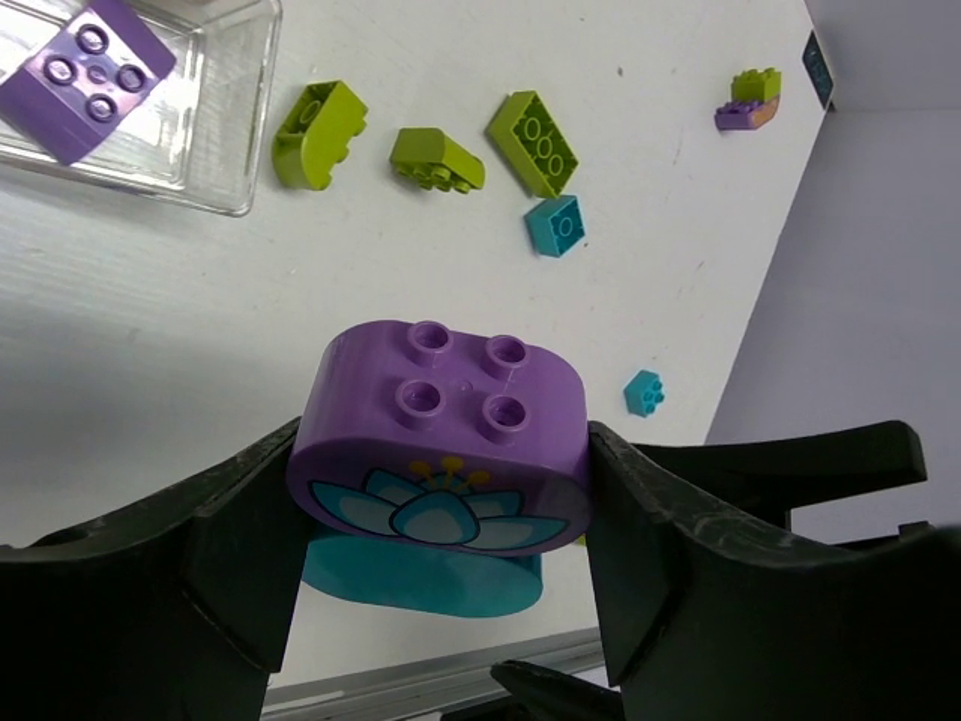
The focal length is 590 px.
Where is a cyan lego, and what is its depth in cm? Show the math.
Position in the image: (556, 224)
Edges: (549, 201), (562, 255)
Apparent size = √((562 - 549)² + (255 - 201)²) = 56 px
Physical size ≈ 3.9 cm
Depth = focal length · physical size / apparent size = 590 · 3.9 / 56 = 41.1 cm
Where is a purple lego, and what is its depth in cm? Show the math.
Position in the image: (442, 439)
Edges: (305, 412), (586, 461)
Apparent size = √((586 - 305)² + (461 - 412)²) = 285 px
Physical size ≈ 5.5 cm
Depth = focal length · physical size / apparent size = 590 · 5.5 / 285 = 11.4 cm
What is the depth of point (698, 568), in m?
0.07
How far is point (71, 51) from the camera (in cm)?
20.7
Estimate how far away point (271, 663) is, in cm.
11.2
